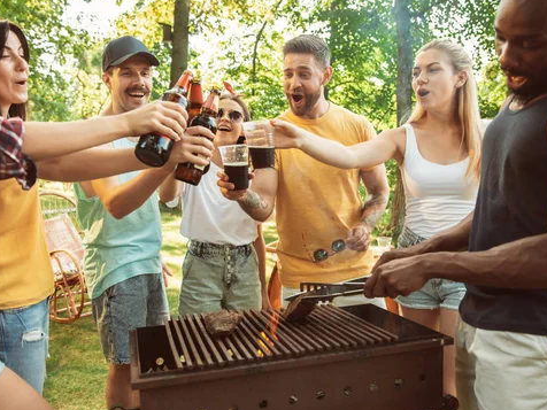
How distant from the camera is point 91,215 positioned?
3.35 m

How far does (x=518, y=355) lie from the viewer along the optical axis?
1.83 m

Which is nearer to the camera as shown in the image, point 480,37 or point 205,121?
point 205,121

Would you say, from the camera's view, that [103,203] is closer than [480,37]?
Yes

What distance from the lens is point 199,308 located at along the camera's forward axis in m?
3.62

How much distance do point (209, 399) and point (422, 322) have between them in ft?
6.46

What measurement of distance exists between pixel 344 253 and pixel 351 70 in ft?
39.6

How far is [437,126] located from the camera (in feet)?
11.3

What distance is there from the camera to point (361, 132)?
3813 mm

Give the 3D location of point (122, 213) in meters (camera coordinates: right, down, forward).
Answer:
(-0.92, 0.05, 2.92)

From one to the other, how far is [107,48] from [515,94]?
2819 mm

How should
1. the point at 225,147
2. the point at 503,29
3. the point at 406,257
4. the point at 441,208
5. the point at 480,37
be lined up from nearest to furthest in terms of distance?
the point at 503,29, the point at 406,257, the point at 225,147, the point at 441,208, the point at 480,37

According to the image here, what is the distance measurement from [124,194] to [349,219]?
5.60ft

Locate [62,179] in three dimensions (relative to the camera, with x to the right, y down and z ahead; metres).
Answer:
(-1.08, -0.13, 2.45)

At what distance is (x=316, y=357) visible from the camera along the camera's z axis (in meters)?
1.81

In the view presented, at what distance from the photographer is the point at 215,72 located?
2274 cm

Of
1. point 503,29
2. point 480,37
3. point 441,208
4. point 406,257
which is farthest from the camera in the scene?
point 480,37

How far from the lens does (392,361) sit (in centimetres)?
196

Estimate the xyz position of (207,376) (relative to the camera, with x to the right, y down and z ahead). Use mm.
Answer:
(-231, 597, 1675)

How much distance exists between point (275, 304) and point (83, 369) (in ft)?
7.79

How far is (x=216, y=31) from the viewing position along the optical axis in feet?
61.6

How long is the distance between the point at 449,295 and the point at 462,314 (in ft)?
3.54
